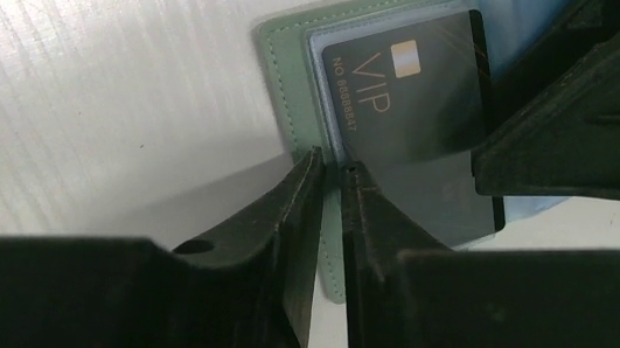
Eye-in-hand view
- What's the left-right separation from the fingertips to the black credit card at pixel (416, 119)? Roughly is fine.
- Right by 3 centimetres
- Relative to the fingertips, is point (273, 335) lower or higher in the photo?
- Lower
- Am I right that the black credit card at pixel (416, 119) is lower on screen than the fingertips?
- No
